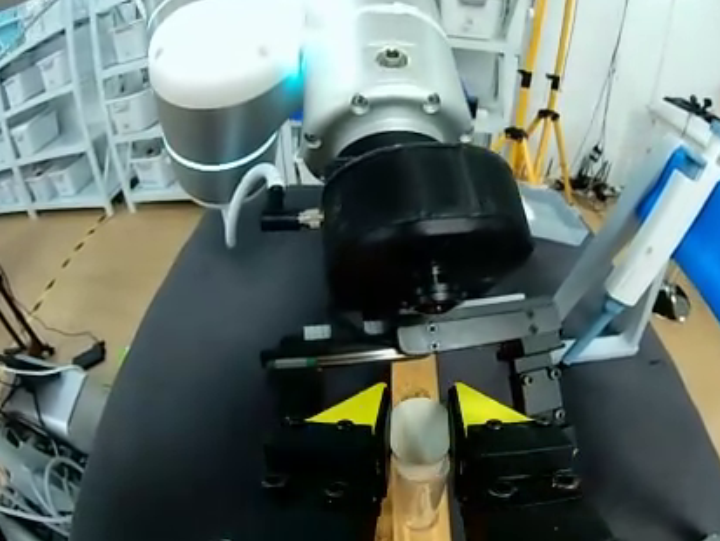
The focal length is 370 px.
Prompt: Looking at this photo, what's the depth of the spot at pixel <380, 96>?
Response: 15 centimeters

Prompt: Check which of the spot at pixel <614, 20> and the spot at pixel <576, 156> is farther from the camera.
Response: The spot at pixel <576, 156>

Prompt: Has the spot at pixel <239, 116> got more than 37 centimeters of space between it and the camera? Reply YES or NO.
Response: NO

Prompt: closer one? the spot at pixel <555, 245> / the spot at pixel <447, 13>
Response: The spot at pixel <555, 245>

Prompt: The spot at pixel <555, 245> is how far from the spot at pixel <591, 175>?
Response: 225 centimeters

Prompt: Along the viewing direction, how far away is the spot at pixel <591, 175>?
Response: 221 centimeters

